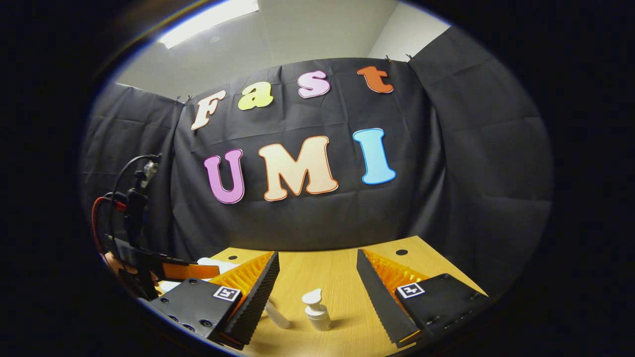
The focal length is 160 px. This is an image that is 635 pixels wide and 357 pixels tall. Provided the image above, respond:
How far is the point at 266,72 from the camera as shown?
2.806 feet

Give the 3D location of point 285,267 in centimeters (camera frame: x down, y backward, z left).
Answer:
(44.9, -64.0, 15.5)

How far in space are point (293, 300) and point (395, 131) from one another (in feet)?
3.26

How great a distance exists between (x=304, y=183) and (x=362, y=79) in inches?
33.52

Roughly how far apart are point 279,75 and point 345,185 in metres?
0.97

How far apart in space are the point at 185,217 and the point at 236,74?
4.585 feet

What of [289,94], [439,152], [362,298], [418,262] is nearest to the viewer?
[362,298]

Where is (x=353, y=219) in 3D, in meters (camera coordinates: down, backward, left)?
(0.206, -0.758, -0.179)

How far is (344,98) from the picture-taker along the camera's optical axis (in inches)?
31.55

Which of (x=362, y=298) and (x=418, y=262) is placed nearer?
(x=362, y=298)

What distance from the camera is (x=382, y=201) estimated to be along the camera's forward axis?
29.15 inches

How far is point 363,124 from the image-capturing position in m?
0.78

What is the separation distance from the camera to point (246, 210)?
31.41 inches

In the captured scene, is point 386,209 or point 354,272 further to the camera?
point 386,209

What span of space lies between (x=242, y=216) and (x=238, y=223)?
6.3cm

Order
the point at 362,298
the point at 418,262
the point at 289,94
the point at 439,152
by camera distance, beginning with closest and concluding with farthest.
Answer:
the point at 362,298
the point at 418,262
the point at 439,152
the point at 289,94

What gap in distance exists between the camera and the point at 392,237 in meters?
0.75

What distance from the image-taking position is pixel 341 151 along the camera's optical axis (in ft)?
2.56

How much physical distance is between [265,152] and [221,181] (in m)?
0.34

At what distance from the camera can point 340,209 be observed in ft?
2.49

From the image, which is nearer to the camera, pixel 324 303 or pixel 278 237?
pixel 324 303

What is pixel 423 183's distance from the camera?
2.410 ft

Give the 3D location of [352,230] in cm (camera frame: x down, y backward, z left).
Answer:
(27.1, -76.4, -17.5)
